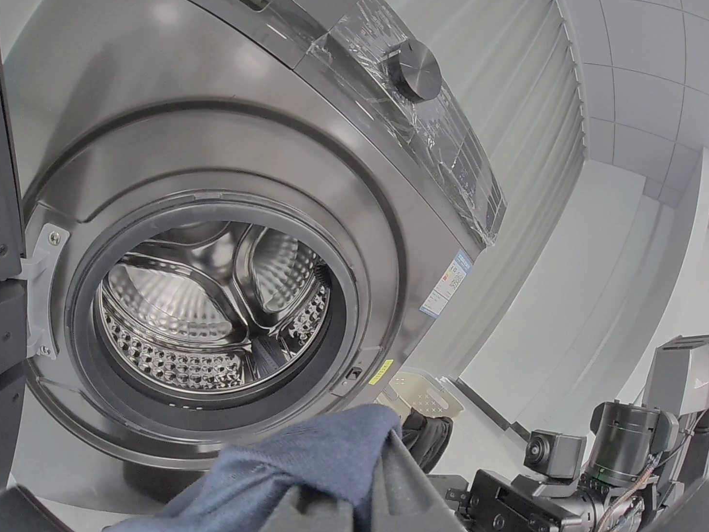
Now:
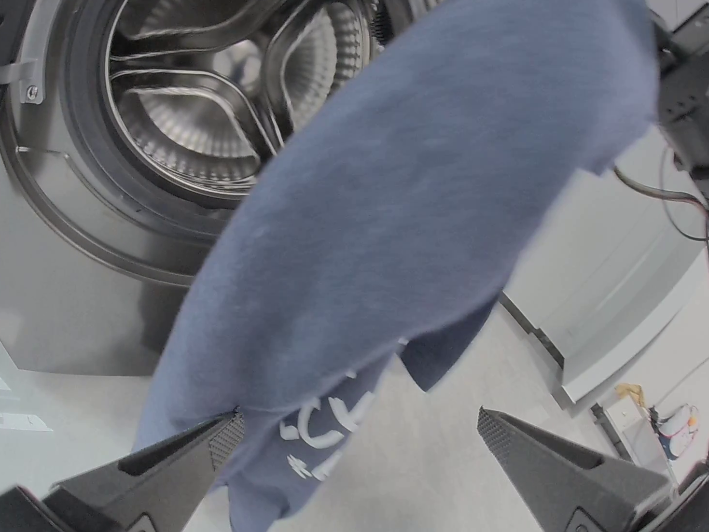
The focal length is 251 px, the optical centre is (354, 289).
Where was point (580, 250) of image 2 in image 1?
[544, 342]
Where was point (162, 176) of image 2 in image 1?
[151, 383]
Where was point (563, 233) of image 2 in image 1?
[526, 329]
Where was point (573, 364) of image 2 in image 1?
hidden
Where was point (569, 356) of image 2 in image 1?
hidden
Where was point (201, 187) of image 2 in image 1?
[182, 383]
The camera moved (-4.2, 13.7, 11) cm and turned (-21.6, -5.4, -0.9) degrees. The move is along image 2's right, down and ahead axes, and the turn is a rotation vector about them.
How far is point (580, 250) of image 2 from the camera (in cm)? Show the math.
Same point in image 1: (544, 342)
Lens distortion: too large to triangulate
Depth by eye ≈ 168.3 cm
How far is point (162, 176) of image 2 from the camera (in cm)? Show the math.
Same point in image 1: (151, 383)
Lens distortion: too large to triangulate
Depth by eye ≈ 22.2 cm
